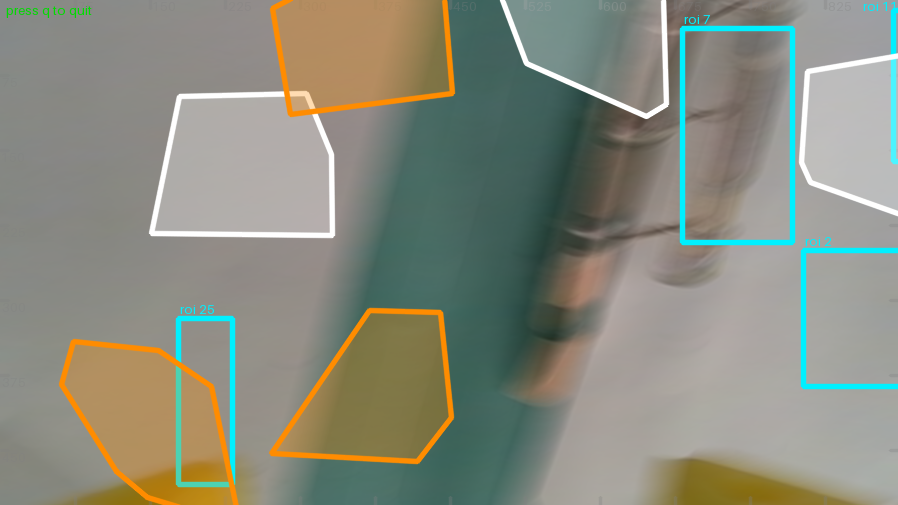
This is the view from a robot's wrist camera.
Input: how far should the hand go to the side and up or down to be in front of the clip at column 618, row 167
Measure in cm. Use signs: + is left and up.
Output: [-3.8, 1.6]
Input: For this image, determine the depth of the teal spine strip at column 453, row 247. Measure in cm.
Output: 15.4
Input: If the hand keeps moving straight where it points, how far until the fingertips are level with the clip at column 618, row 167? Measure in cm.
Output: 7.9
